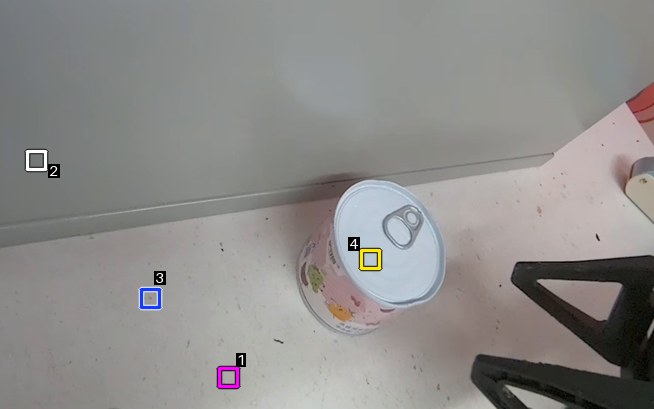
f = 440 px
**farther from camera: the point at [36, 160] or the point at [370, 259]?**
Of the point at [36, 160] and the point at [370, 259], the one with the larger depth is the point at [370, 259].

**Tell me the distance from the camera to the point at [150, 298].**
The scene depth at the point at [150, 298] is 247 mm.

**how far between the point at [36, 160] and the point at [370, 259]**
The direct distance between the point at [36, 160] and the point at [370, 259] works out to 164 mm.

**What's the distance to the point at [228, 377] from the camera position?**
The point at [228, 377] is at a depth of 245 mm.

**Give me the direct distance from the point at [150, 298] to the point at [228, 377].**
As the crow flies, the point at [150, 298] to the point at [228, 377] is 59 mm.

